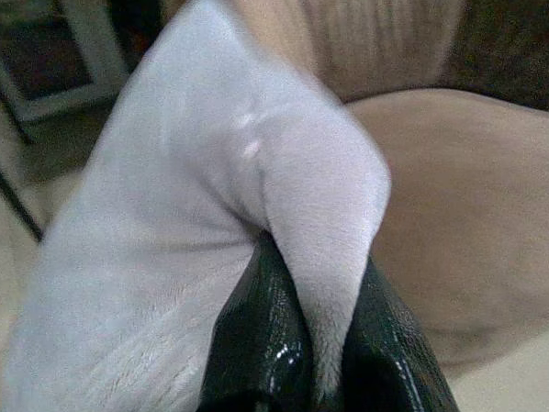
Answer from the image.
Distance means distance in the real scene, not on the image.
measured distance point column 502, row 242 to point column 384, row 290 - 0.491m
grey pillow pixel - column 162, row 228
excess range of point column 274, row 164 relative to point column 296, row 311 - 0.023m
